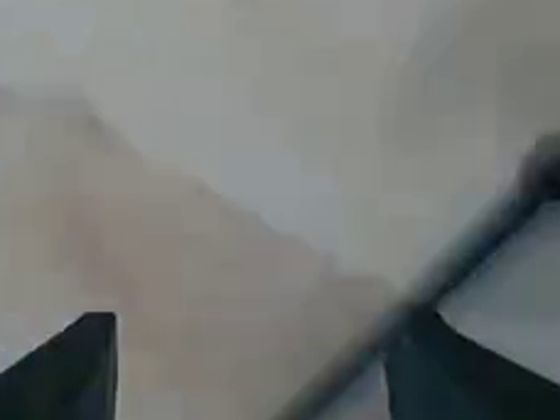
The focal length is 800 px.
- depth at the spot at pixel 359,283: 125 mm
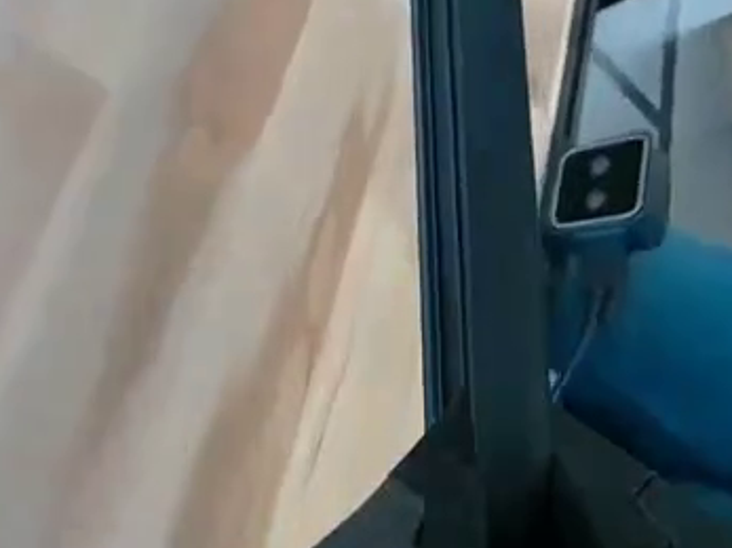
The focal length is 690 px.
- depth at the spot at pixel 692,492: 556 mm
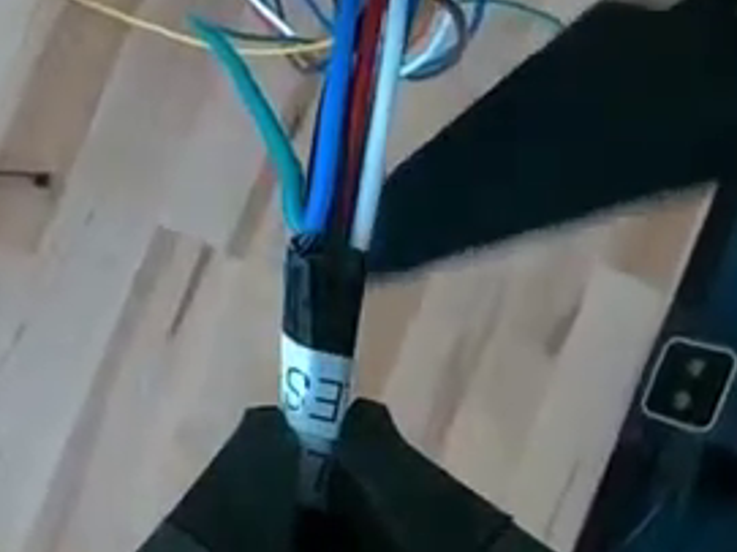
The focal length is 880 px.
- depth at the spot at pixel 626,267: 494 mm
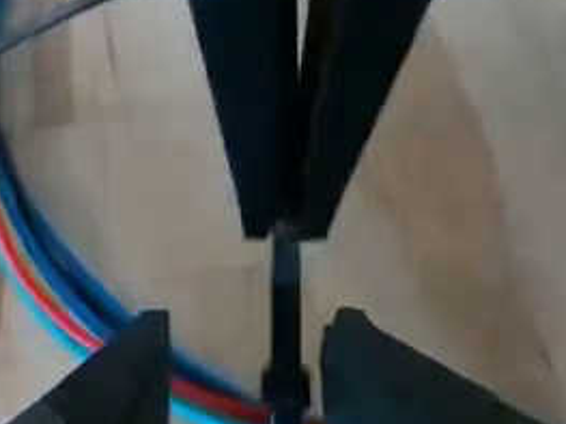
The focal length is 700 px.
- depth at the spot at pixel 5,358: 125 mm
